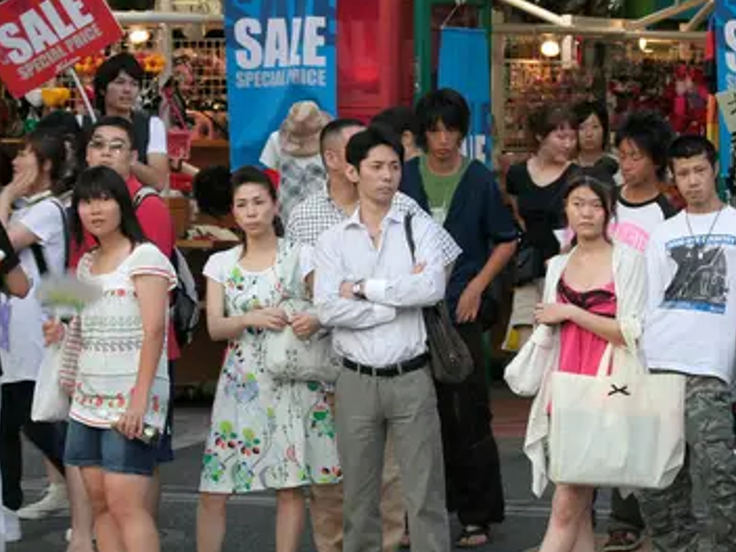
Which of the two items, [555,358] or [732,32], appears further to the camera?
[732,32]

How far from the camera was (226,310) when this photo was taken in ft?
40.7

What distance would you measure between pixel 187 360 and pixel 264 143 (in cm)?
135

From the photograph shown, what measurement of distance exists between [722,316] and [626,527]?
2019 millimetres

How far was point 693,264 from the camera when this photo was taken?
486 inches

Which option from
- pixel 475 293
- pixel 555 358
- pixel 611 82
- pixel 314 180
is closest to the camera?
pixel 555 358

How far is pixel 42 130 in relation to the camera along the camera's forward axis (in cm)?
1441

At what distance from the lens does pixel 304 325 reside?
12109mm

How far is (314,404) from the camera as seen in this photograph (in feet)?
41.0

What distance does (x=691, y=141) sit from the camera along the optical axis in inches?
496

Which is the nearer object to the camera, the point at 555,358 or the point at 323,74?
the point at 555,358

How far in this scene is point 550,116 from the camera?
1584 cm

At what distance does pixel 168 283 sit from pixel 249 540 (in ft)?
9.24

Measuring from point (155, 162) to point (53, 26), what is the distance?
8.66 ft

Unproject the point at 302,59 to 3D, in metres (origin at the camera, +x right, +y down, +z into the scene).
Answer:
(-0.39, -1.27, 19.81)

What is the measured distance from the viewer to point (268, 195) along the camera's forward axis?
40.8 ft

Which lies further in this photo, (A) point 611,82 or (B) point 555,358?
(A) point 611,82

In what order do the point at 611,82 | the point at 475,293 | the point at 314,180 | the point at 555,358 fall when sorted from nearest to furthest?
1. the point at 555,358
2. the point at 475,293
3. the point at 314,180
4. the point at 611,82

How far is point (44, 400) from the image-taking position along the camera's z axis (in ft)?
41.0

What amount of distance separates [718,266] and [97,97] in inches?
238

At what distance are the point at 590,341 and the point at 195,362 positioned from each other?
839cm

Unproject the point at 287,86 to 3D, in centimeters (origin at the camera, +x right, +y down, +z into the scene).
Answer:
(-47, -111, 1983)

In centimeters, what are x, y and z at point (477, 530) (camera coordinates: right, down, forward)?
(46, 107, 1426)
